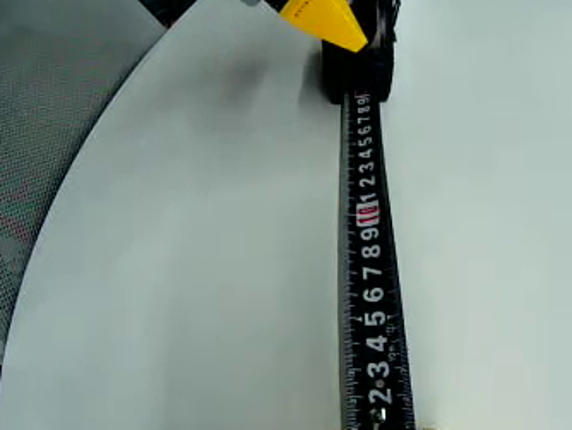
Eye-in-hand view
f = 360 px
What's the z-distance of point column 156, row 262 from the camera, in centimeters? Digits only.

19.1

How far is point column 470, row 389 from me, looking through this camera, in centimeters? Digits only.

11.4

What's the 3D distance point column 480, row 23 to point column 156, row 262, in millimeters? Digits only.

334

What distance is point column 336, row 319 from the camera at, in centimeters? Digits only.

14.6

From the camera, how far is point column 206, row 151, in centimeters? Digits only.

23.5

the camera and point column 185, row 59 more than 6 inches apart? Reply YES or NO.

YES.

